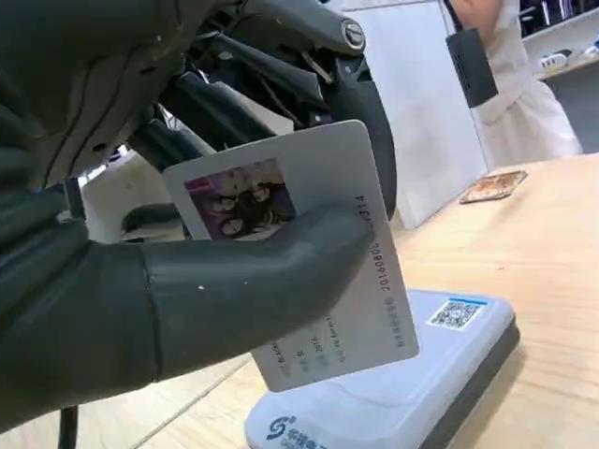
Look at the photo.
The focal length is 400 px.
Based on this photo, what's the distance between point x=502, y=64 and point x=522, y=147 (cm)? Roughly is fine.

19 cm.

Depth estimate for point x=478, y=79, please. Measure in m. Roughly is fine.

0.35 m.

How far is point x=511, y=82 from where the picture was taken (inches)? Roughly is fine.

33 in.

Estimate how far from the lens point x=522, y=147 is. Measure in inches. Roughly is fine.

34 in.

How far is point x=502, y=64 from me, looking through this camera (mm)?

843 mm.

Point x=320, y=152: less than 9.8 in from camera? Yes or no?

Yes.

